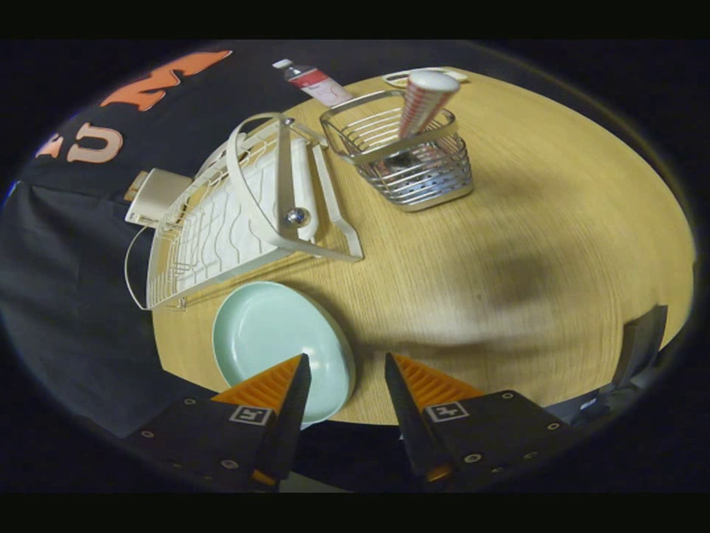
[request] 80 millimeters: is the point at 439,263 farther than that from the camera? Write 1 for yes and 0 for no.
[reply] 1
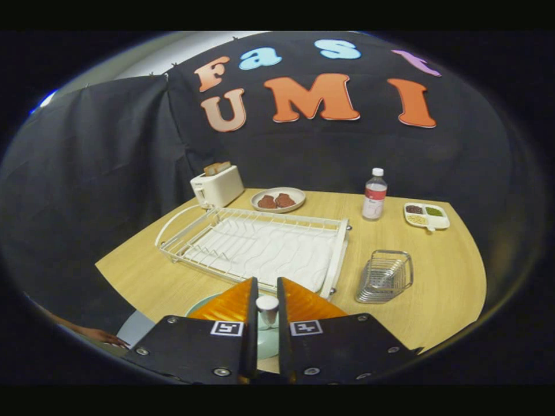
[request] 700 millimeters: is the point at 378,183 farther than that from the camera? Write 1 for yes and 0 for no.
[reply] 0
